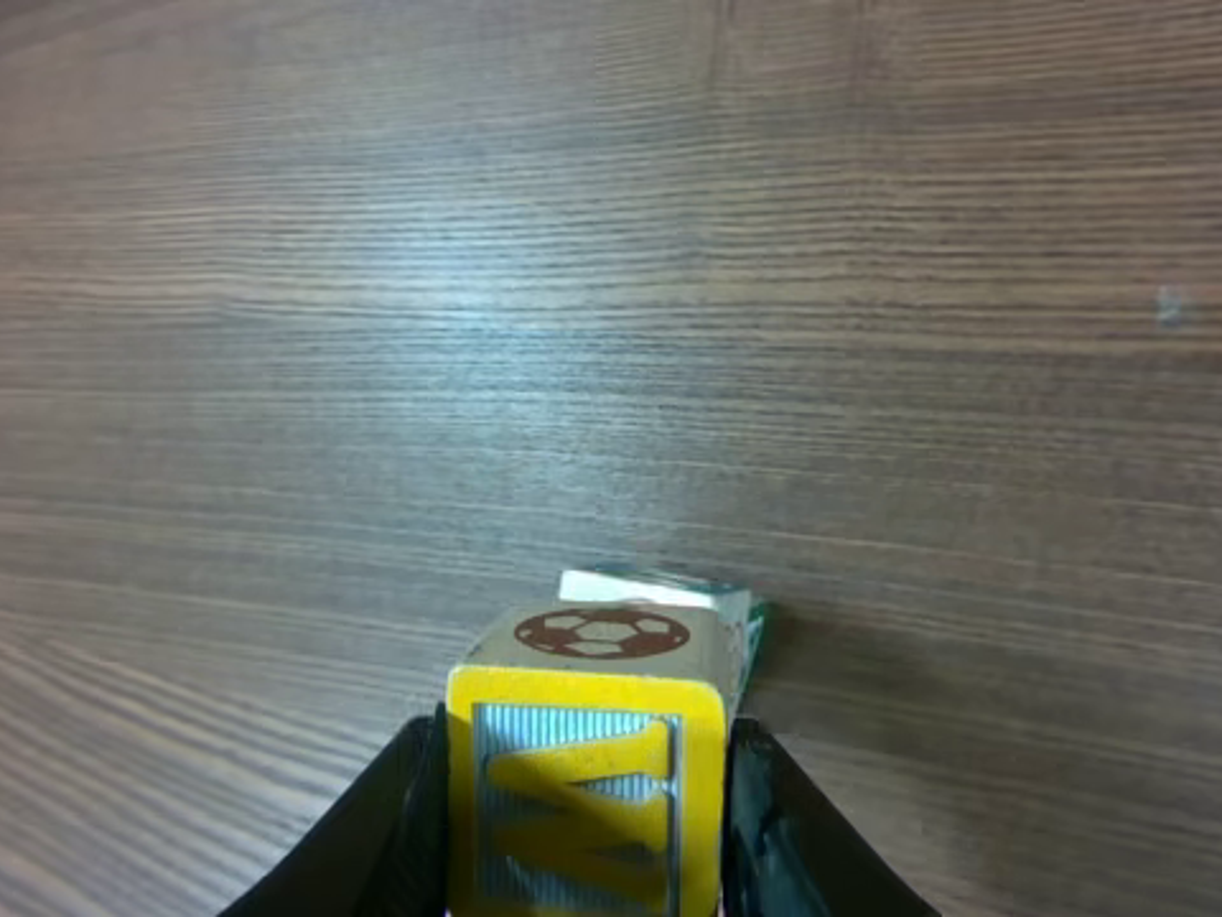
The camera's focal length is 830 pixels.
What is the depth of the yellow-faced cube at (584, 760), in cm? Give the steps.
Real size ≈ 2.8 cm
Edges: (451, 760), (724, 760)
Size in pixels = 724 − 451 = 273 px
Distance from the camera = focal length × real size ÷ size in pixels = 830 × 2.8 ÷ 273 = 8.5 cm
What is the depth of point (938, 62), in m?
0.196
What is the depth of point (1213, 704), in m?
0.163
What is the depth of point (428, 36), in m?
0.255
